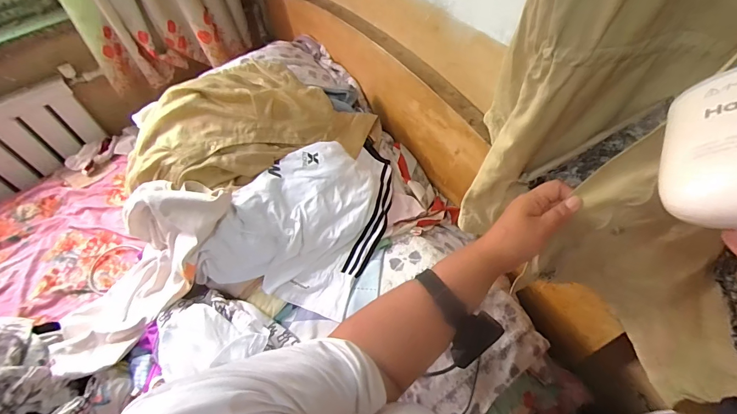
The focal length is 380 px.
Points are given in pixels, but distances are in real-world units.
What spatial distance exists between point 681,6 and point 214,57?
4.096 ft

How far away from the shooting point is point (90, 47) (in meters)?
1.15

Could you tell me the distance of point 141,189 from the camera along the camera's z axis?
76.3 cm

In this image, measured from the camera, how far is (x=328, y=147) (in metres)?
0.85

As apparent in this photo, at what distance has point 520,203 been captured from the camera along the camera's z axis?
0.43 meters

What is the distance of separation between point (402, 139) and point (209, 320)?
2.067 feet

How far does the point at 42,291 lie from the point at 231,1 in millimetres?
1049

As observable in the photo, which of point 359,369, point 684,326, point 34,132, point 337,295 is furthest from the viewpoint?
point 34,132

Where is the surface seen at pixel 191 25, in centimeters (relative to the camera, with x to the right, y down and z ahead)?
(-56.6, -58.0, 120.4)

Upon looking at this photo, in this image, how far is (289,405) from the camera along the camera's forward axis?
0.887 feet

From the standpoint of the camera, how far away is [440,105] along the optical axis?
0.78m

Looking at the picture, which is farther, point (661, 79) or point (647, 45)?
point (661, 79)

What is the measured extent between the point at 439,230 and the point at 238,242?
1.473ft

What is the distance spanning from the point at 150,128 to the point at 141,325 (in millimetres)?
429

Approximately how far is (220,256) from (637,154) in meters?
0.70

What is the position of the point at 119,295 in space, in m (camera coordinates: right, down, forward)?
(-0.580, 0.206, 0.880)

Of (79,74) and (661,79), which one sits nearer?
(661,79)

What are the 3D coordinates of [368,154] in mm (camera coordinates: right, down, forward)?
(1, -127, 901)

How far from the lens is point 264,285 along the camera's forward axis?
0.79 meters

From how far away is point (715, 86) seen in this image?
0.884 feet

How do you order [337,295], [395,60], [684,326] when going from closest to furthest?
[684,326]
[337,295]
[395,60]

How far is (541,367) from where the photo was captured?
0.74 meters

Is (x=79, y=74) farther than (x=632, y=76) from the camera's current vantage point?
Yes
